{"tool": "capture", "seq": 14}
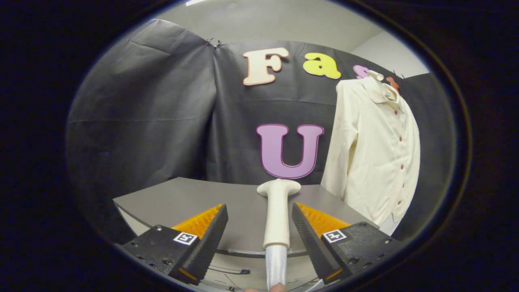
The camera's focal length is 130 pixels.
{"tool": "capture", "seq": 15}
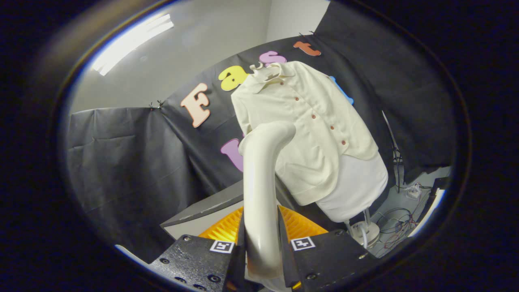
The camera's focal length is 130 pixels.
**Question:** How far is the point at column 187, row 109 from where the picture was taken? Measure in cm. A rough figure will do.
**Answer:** Approximately 84 cm.

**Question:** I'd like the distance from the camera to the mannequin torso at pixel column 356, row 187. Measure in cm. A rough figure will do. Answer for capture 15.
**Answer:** 37 cm, roughly.

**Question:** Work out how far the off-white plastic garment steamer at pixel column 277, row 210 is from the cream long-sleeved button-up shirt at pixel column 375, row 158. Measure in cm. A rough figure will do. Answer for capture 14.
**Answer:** They're about 28 cm apart.

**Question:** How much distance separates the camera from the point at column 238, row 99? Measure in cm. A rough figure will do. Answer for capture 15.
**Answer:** It's 49 cm away.

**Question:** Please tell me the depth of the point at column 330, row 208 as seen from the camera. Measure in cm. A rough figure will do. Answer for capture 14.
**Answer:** Somewhere near 23 cm.

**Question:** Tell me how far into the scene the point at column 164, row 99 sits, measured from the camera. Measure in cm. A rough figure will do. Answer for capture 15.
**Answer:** I'd say 87 cm.

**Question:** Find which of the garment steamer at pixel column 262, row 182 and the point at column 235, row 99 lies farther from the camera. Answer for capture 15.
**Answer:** The more distant is the point at column 235, row 99.

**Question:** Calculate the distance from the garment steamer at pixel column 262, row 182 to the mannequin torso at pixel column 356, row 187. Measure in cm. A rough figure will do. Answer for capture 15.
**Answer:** The distance is about 43 cm.

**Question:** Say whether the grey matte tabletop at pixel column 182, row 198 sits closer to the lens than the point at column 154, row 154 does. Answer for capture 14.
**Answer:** yes

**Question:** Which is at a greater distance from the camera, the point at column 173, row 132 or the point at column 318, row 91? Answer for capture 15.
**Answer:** The more distant is the point at column 173, row 132.

